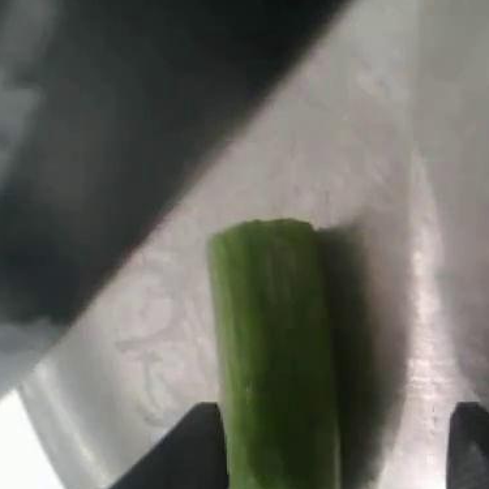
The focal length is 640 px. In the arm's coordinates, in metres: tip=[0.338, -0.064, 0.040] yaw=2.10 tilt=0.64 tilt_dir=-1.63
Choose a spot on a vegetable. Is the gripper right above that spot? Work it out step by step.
Vegetable: at (275, 427)
Spot straight below the gripper: (399, 420)
Error right in the image ≈ -0.015 m
Error up in the image ≈ 0.003 m
Image right, in the arm's axes = (cos(yaw), sin(yaw)) = (cos(2.10), sin(2.10)) = (-0.505, 0.863)
Image up, in the arm's axes = (-sin(yaw), cos(yaw)) = (-0.863, -0.505)
Move = error right × image right + error up × image up = -0.015 × (-0.505, 0.863) + 0.003 × (-0.863, -0.505) = (0.005, -0.014) m
Target = tip + move = (0.338, -0.064) + (0.005, -0.014) = (0.343, -0.078) m
Distance to move = √(0.005² + (-0.014)²) = 0.015 m
Lined up (within 0.02 m)? 0.015 < 0.02, so yes
